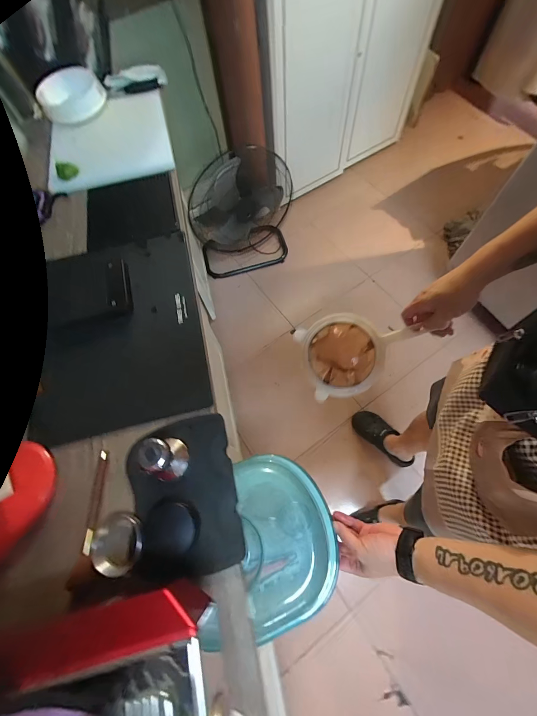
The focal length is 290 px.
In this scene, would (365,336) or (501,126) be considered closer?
(365,336)

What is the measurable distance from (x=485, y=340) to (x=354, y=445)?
657 millimetres

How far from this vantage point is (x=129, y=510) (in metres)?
0.427

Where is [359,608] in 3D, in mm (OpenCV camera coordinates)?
(310, 843, 1006)

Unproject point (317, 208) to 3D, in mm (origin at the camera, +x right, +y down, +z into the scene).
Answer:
(287, -864, 1673)

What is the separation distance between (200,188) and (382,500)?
1608 millimetres

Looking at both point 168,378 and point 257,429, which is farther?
point 257,429

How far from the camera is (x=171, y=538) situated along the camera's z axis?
37.4 centimetres

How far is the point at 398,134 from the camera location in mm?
1745

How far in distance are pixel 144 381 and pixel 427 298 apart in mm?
638

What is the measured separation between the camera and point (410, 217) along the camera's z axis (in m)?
1.754

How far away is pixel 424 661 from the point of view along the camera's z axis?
94.8cm

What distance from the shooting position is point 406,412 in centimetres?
123.7

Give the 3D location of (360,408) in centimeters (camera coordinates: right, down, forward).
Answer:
(40.2, 21.8, 127.5)

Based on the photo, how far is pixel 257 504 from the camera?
1.868 feet

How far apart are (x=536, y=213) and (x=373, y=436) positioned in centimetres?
93.2

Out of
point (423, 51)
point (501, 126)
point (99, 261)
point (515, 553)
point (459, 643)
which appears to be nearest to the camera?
point (515, 553)

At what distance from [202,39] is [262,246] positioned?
967mm

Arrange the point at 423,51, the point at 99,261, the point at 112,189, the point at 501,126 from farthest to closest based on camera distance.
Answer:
the point at 501,126 → the point at 423,51 → the point at 112,189 → the point at 99,261

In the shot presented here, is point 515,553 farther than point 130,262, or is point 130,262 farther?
point 130,262

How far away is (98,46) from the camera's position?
2.969 feet

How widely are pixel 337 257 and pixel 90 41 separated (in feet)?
4.107

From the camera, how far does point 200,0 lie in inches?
47.24
